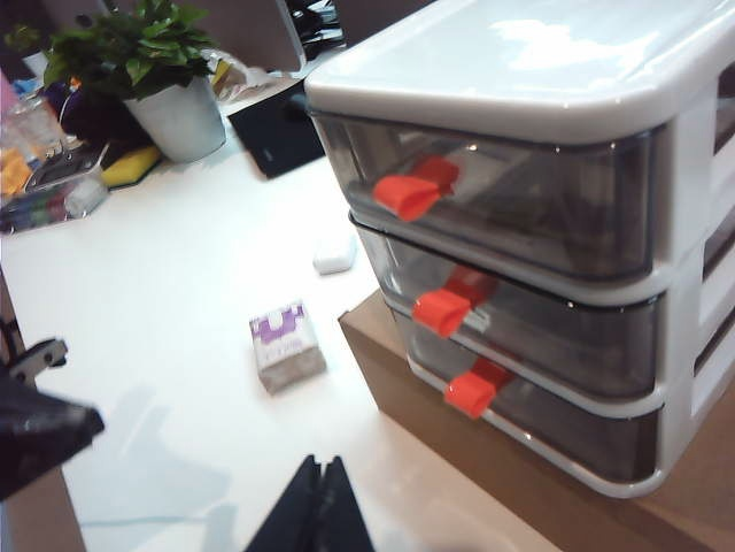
<question>I need to know: is pixel column 289, row 48 nearer the camera than pixel column 40, row 243 is?</question>
<answer>No</answer>
<question>Tell me whether pixel column 102, row 76 is closer to the camera than pixel column 621, row 18.</question>
<answer>No</answer>
<question>In terms of distance to the camera, which is greater: pixel column 198, row 240 or pixel column 51, row 170?</question>
<answer>Pixel column 51, row 170</answer>
<question>What's the distance from my viewpoint to pixel column 362, row 527?</question>
<answer>7.9 cm</answer>
<question>Pixel column 362, row 527 is how far from pixel column 289, row 48?</question>
<answer>123.2 cm</answer>
<question>Now find how far pixel column 621, row 18 is from pixel column 102, row 76.</question>
<answer>91.5 cm</answer>
